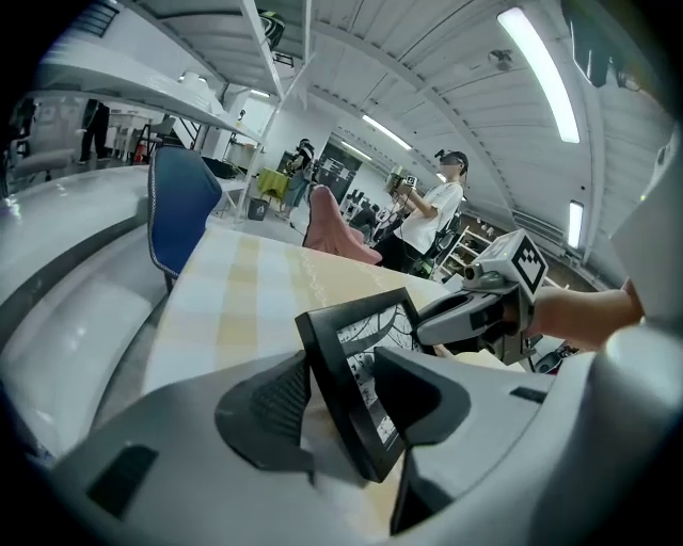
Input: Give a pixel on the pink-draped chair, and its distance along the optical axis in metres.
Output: (336,229), 1.16 m
